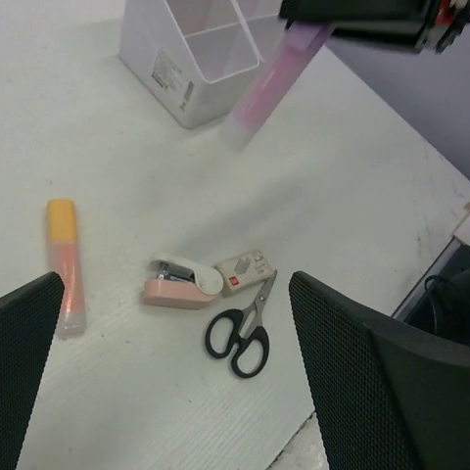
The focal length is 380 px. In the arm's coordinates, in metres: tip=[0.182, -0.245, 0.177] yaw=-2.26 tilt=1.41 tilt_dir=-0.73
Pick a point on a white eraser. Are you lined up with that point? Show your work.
White eraser: pixel (248, 269)
Going straight down, the gripper lands at: (112, 386)
Error right in the picture ≈ 0.114 m
Error up in the picture ≈ 0.110 m
Picture right, in the arm's axes = (cos(yaw), sin(yaw)) = (cos(-2.26), sin(-2.26)) = (-0.636, -0.772)
Picture up, in the arm's axes = (-sin(yaw), cos(yaw)) = (0.772, -0.636)
Move = error right × picture right + error up × picture up = 0.114 × (-0.636, -0.772) + 0.110 × (0.772, -0.636) = (0.012, -0.158) m
New position = tip + move = (0.182, -0.245) + (0.012, -0.158) = (0.194, -0.403) m
Distance to move = √(0.012² + (-0.158)²) = 0.158 m
Lined up (within 0.02 m)? 0.158 ≥ 0.02, so no
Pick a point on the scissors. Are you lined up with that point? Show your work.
Scissors: pixel (257, 333)
Going straight down, the gripper lands at: (112, 386)
Error right in the picture ≈ 0.123 m
Error up in the picture ≈ 0.052 m
Picture right, in the arm's axes = (cos(yaw), sin(yaw)) = (cos(-2.26), sin(-2.26)) = (-0.636, -0.772)
Picture up, in the arm's axes = (-sin(yaw), cos(yaw)) = (0.772, -0.636)
Move = error right × picture right + error up × picture up = 0.123 × (-0.636, -0.772) + 0.052 × (0.772, -0.636) = (-0.038, -0.128) m
New position = tip + move = (0.182, -0.245) + (-0.038, -0.128) = (0.144, -0.373) m
Distance to move = √((-0.038)² + (-0.128)²) = 0.134 m
Lined up (within 0.02 m)? 0.134 ≥ 0.02, so no
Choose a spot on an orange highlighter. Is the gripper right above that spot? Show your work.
Orange highlighter: pixel (61, 210)
Going straight down, the gripper lands at: (112, 386)
Error right in the picture ≈ -0.062 m
Error up in the picture ≈ 0.137 m
Picture right, in the arm's axes = (cos(yaw), sin(yaw)) = (cos(-2.26), sin(-2.26)) = (-0.636, -0.772)
Picture up, in the arm's axes = (-sin(yaw), cos(yaw)) = (0.772, -0.636)
Move = error right × picture right + error up × picture up = -0.062 × (-0.636, -0.772) + 0.137 × (0.772, -0.636) = (0.145, -0.039) m
New position = tip + move = (0.182, -0.245) + (0.145, -0.039) = (0.327, -0.284) m
Distance to move = √(0.145² + (-0.039)²) = 0.150 m
Lined up (within 0.02 m)? 0.150 ≥ 0.02, so no
